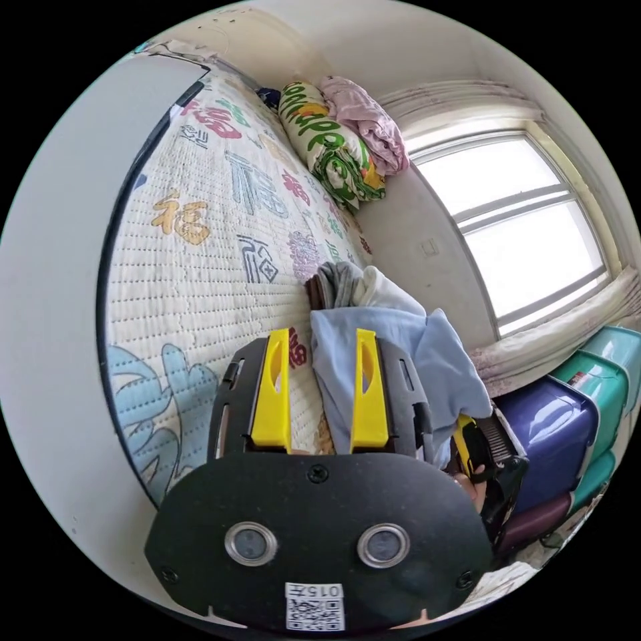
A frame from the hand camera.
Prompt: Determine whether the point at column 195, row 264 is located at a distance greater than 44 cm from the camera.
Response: Nope.

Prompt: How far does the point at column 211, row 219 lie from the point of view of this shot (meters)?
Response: 0.273 m.

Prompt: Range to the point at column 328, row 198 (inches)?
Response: 50.9 in.

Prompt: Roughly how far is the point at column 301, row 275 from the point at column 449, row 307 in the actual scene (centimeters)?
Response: 160.0 cm.

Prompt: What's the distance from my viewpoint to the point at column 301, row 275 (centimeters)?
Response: 48.3 cm.

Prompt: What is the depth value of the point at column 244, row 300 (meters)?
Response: 0.295 m.

